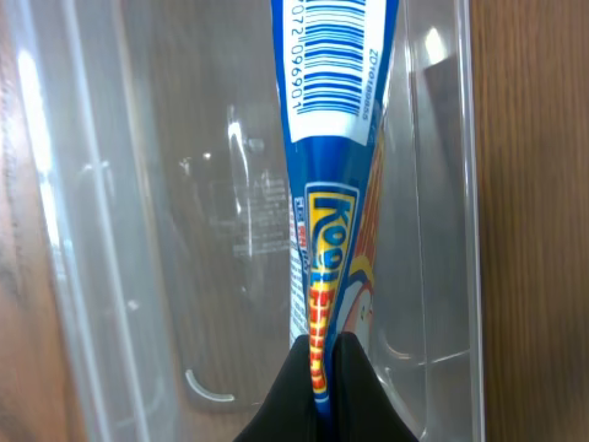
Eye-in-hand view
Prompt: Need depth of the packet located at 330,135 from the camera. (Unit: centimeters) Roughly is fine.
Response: 8 centimeters

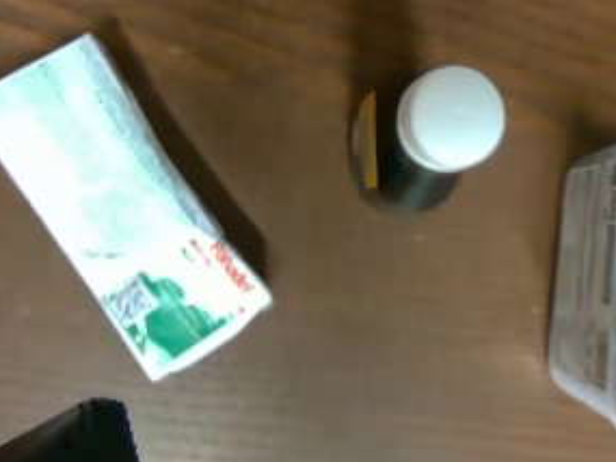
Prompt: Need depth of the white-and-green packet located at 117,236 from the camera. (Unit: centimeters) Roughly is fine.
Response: 27 centimeters

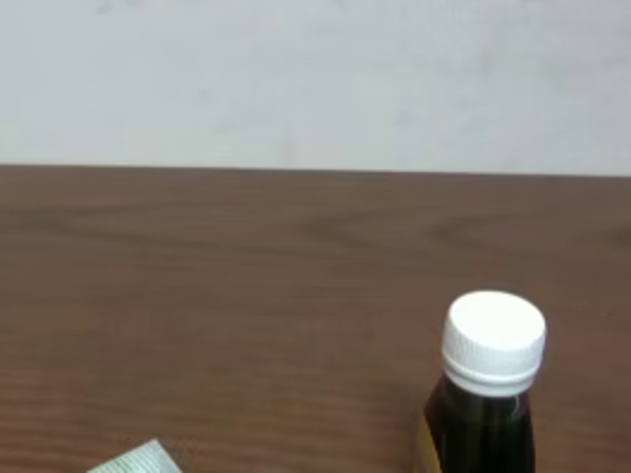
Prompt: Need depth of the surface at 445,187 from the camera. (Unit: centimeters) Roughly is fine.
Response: 59 centimeters

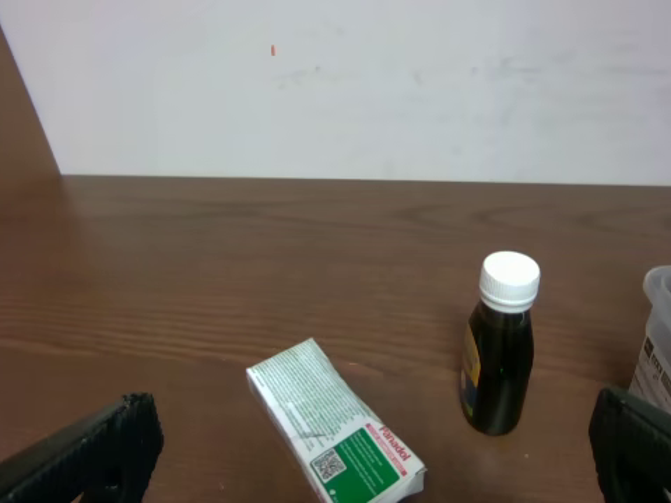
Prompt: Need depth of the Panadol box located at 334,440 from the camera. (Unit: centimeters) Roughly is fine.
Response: 24 centimeters

